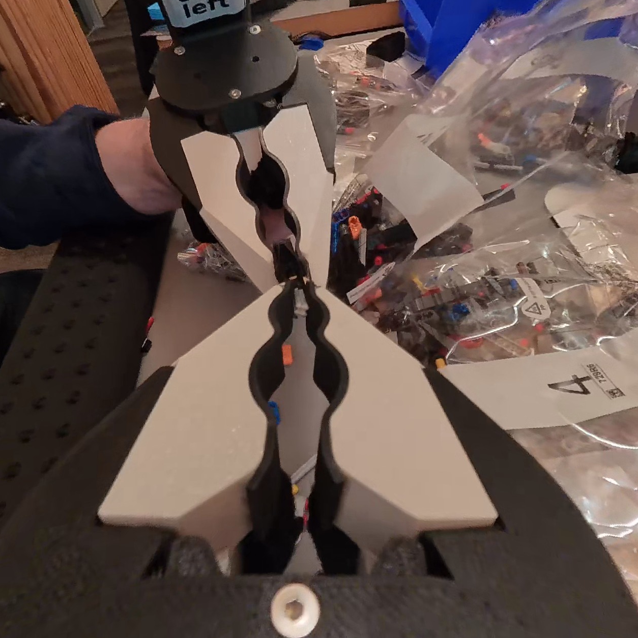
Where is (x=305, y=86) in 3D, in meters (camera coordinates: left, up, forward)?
(0.008, 0.115, 0.206)

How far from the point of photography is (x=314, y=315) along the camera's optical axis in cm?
12.2

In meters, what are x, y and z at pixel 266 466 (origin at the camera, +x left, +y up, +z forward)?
(0.009, -0.026, 0.071)

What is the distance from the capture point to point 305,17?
0.642 m

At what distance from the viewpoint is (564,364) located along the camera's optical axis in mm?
219

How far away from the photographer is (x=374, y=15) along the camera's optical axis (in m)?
0.646

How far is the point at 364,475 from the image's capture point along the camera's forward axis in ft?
0.229

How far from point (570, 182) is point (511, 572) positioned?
0.388 metres

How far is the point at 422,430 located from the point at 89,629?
59mm

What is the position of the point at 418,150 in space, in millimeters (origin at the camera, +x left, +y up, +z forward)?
(-52, 89, 223)

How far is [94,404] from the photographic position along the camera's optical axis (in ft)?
0.803

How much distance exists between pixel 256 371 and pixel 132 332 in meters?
0.229

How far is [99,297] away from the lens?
0.305m

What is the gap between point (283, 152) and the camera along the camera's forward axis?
193mm

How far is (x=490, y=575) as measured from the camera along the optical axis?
57mm
